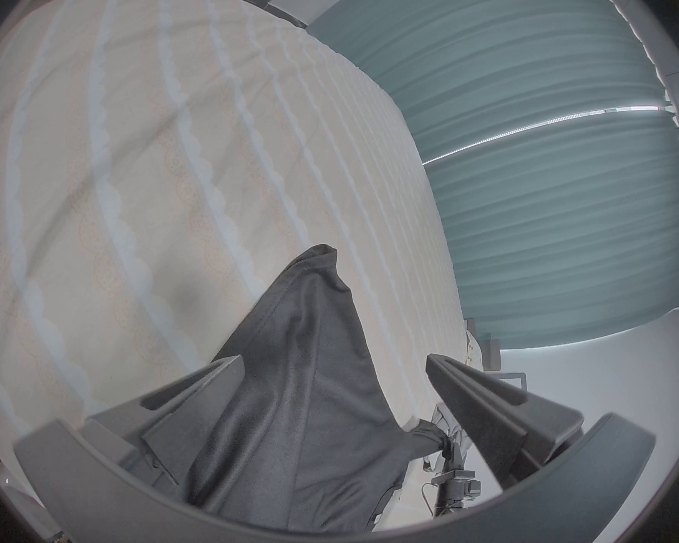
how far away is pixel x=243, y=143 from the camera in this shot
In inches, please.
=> About 6.4 in.
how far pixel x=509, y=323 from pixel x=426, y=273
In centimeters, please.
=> About 145.4 cm.
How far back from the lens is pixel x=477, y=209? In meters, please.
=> About 1.167 m.
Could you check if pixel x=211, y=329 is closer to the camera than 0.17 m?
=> Yes.
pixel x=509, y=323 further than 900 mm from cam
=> Yes.
